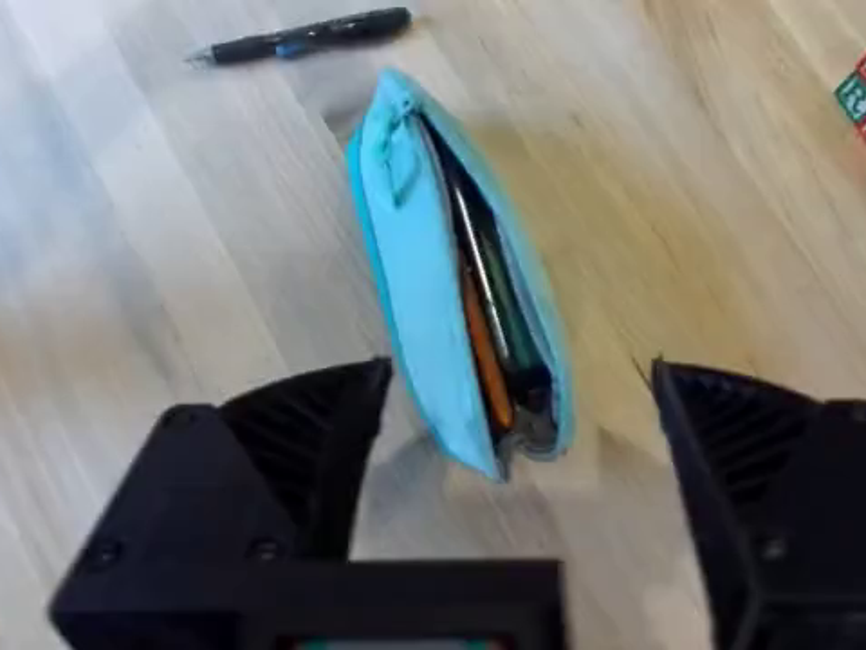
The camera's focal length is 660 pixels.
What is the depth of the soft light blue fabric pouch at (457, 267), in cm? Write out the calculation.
Real size ≈ 20.6 cm
Opposite edges: (402, 75), (510, 452)
Size in pixels = √((510 - 402)² + (452 - 75)²) = 392 px
Depth = focal length · real size / size in pixels = 660 · 20.6 / 392 = 34.7 cm
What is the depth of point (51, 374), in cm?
37.7
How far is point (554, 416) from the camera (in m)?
0.35
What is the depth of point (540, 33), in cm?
45.6
